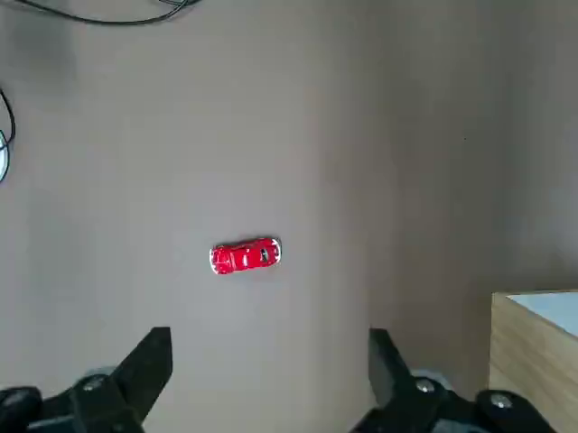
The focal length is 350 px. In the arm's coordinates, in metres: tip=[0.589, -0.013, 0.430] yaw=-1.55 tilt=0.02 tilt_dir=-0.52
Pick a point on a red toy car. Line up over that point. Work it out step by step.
Red toy car: at (259, 253)
Where the gripper would land: (287, 223)
Gap right in the picture ≈ -0.045 m
Gap up in the picture ≈ -0.045 m
Picture right, in the arm's axes = (cos(yaw), sin(yaw)) = (cos(-1.55), sin(-1.55)) = (0.021, -1.000)
Picture up, in the arm's axes = (-sin(yaw), cos(yaw)) = (1.000, 0.021)
Move = gap right · picture right + gap up · picture up = -0.045 · (0.021, -1.000) + (-0.045) · (1.000, 0.021) = (-0.046, 0.044) m
New position = tip + move = (0.589, -0.013) + (-0.046, 0.044) = (0.543, 0.031) m
Length of the move = √((-0.046)² + 0.044²) = 0.064 m
Lined up already (within 0.02 m)? 0.064 ≥ 0.02, so no
